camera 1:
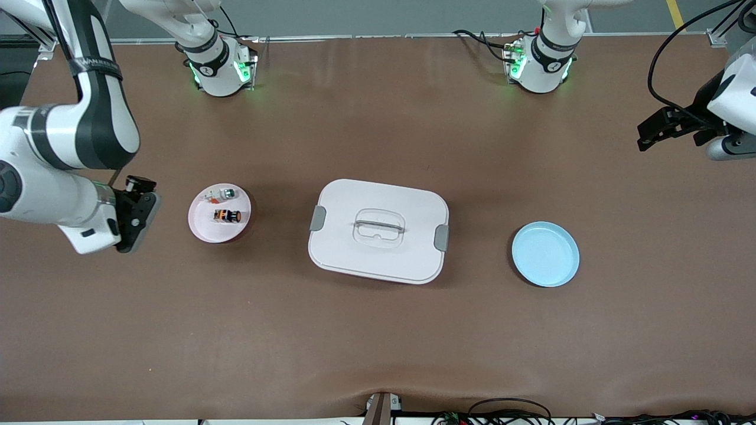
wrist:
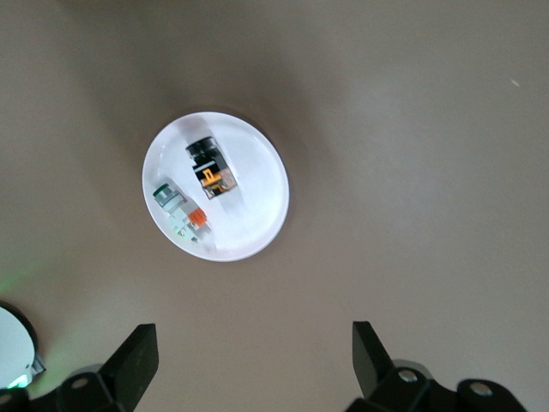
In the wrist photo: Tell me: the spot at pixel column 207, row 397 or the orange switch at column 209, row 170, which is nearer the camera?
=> The orange switch at column 209, row 170, I think.
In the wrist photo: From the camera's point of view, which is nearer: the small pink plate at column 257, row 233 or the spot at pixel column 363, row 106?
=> Going with the spot at pixel column 363, row 106.
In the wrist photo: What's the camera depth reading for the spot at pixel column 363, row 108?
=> Its depth is about 0.358 m.
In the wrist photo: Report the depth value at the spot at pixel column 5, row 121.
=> About 0.434 m from the camera.
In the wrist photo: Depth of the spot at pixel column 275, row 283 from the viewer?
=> Close to 0.437 m.
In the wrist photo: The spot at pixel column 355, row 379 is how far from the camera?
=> I'd say 0.461 m.
